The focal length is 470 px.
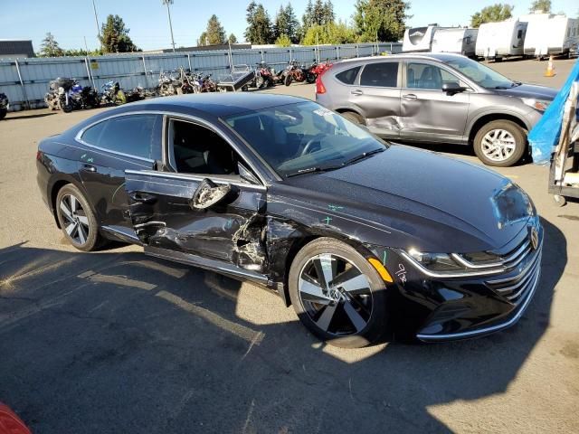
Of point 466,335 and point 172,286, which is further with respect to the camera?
point 172,286

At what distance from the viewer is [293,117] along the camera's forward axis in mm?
4070

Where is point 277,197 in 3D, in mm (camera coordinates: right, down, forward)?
(-84, -133, 3223)

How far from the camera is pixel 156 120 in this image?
4.02 metres

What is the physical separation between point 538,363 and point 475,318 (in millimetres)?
511

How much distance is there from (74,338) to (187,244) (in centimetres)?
106

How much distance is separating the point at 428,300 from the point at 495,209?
895mm

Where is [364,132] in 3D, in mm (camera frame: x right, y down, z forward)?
(711, -806, 4480)

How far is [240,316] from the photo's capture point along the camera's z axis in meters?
3.56

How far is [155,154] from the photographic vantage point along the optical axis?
394 centimetres

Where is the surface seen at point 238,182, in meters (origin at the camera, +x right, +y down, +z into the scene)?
(-0.37, -0.25, 3.42)

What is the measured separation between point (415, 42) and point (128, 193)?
3476cm

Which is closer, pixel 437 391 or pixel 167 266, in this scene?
pixel 437 391

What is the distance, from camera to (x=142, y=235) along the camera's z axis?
4.09 metres

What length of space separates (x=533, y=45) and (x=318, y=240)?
128 feet

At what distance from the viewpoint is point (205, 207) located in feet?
11.4

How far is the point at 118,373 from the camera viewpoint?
3.00m

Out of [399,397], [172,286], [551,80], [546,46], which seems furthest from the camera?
[546,46]

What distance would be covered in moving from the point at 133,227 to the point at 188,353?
4.86 ft

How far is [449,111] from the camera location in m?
7.51

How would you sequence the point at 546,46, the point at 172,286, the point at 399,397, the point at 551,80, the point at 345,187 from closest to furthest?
the point at 399,397, the point at 345,187, the point at 172,286, the point at 551,80, the point at 546,46

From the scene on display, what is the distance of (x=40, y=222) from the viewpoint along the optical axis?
6047mm

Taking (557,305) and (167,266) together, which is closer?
(557,305)
